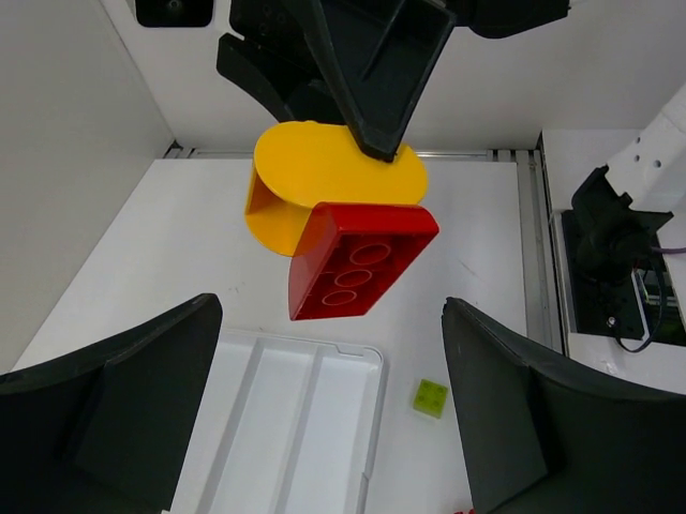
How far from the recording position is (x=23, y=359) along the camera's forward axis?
0.601 metres

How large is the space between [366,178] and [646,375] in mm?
477

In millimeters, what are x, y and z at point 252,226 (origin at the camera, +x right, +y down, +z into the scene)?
(-34, -13, 160)

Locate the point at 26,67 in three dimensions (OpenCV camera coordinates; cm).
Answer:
(-44.1, -26.9, 58.0)

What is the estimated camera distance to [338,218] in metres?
0.120

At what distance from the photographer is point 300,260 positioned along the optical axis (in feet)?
0.486

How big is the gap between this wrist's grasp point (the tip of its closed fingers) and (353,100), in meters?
0.077

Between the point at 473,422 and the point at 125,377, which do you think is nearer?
the point at 125,377

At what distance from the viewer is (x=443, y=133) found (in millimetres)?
759

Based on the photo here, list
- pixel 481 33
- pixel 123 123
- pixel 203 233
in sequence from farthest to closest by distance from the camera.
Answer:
pixel 123 123 → pixel 203 233 → pixel 481 33

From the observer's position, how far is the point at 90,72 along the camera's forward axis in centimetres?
68.4

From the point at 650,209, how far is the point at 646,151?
58mm

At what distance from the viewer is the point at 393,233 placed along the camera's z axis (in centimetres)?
12.1

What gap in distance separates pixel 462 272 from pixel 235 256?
34.4cm

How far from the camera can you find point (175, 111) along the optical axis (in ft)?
2.808

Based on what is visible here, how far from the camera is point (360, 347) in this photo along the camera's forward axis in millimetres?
526

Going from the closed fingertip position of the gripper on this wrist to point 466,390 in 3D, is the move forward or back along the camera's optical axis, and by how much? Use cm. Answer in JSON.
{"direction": "back", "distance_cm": 2.9}

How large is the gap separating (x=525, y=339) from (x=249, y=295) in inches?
21.24

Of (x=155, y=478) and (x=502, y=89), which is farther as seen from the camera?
(x=502, y=89)

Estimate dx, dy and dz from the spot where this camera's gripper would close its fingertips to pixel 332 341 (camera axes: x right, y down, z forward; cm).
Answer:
(-0.7, 8.7, 39.8)

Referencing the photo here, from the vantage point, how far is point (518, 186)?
26.38 inches

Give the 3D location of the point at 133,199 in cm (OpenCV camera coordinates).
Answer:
(-39.4, -11.5, 78.6)

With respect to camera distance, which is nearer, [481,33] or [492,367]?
[492,367]

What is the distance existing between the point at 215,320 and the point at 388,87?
0.111 metres

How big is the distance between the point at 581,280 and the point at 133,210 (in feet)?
2.421

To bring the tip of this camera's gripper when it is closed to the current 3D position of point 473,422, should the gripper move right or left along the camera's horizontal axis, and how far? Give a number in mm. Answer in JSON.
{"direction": "right", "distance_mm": 42}

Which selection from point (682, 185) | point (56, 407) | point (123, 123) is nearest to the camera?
point (56, 407)
